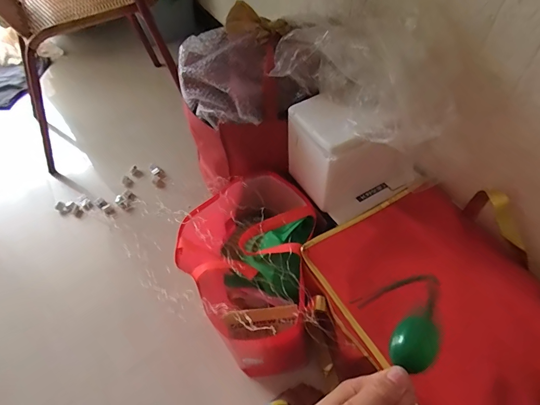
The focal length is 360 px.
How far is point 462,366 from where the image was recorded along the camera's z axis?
52.0cm

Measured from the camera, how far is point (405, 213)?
2.270 feet

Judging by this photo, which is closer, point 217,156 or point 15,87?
point 217,156

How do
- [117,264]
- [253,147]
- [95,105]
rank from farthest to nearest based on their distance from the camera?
[95,105] > [117,264] > [253,147]

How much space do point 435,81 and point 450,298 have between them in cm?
35.0

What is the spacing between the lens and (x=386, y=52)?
1.899 feet

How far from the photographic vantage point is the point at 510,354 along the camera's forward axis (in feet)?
1.725

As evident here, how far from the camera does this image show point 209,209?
0.738m

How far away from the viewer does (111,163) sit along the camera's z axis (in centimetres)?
158.7

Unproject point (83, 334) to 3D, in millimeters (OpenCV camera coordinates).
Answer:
(-465, 330, 891)

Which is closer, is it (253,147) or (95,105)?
(253,147)

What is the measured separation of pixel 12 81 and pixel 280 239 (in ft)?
3.803

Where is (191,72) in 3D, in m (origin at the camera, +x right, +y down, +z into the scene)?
(-0.148, -0.245, 0.675)

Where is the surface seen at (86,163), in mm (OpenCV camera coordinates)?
(-770, -165, 1504)

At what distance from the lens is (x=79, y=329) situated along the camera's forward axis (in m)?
0.896

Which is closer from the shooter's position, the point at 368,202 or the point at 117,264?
the point at 368,202

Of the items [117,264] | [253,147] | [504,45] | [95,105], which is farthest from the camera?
[95,105]

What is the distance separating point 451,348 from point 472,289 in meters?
0.116

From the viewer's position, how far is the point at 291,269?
2.084ft

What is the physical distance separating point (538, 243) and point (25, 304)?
3.689ft

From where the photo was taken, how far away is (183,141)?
1675 millimetres

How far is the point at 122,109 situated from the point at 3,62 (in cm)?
41.8

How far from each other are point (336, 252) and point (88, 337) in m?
0.665
